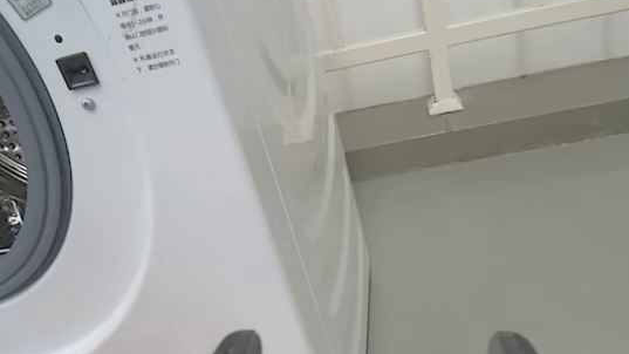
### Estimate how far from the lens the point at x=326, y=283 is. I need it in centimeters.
59.0

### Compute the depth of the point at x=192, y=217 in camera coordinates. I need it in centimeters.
44.6

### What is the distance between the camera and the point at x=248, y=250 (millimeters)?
455

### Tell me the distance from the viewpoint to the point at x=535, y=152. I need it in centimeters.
125.2

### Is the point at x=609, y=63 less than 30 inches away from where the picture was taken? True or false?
false

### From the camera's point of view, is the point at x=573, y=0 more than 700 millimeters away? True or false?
true

